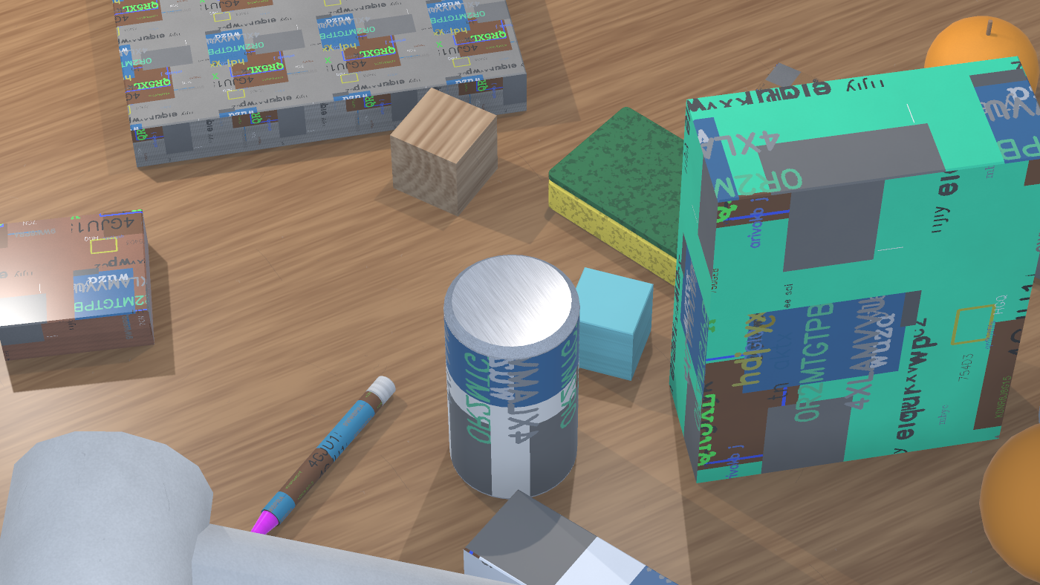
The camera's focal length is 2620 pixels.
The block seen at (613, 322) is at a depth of 1.36 m.
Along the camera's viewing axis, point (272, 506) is 1.32 m out.
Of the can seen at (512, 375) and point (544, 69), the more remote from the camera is point (544, 69).
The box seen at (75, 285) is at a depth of 1.40 m.
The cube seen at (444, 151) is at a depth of 1.44 m.
